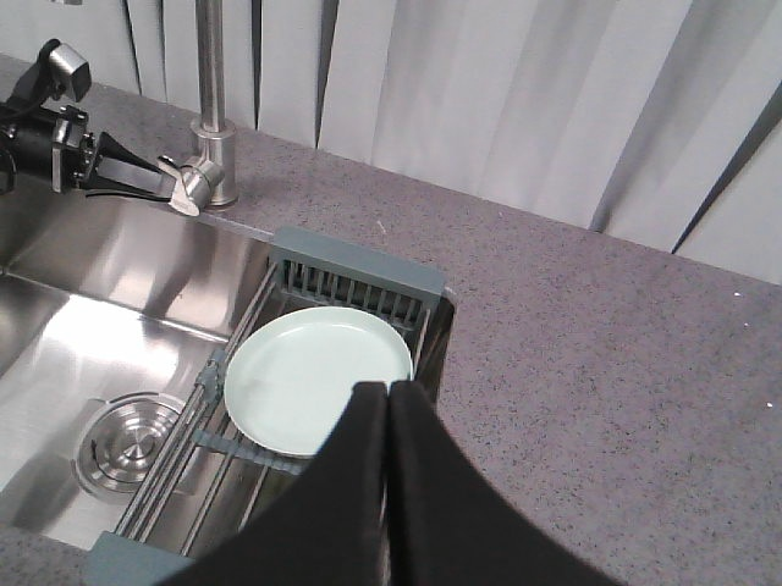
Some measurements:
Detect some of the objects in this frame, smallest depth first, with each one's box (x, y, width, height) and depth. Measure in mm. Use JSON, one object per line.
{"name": "gray dish rack", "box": [90, 227, 363, 348], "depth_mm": 562}
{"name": "white plate", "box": [225, 306, 188, 151], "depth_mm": 605}
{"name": "white curtain", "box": [0, 0, 782, 282], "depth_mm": 655}
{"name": "stainless steel sink", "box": [0, 179, 455, 378], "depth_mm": 786}

